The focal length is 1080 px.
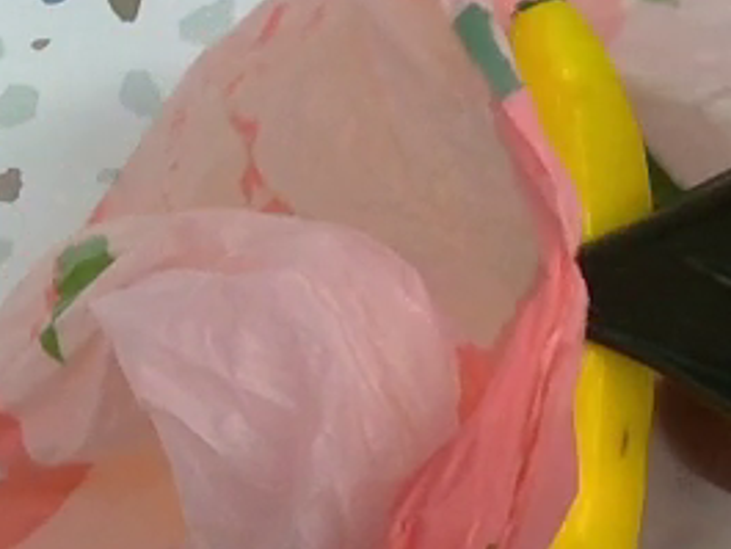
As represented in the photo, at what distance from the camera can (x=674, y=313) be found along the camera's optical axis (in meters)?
0.196

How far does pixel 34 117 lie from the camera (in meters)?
0.310

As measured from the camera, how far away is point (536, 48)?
0.215m

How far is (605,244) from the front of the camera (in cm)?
20.2

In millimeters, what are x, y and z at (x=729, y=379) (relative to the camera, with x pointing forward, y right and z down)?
(192, 67, 19)

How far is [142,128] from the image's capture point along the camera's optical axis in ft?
1.044

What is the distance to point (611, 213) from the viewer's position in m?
0.213

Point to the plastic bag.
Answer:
[291, 401]

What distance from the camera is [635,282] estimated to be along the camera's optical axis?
0.199 m

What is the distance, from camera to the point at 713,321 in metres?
0.190
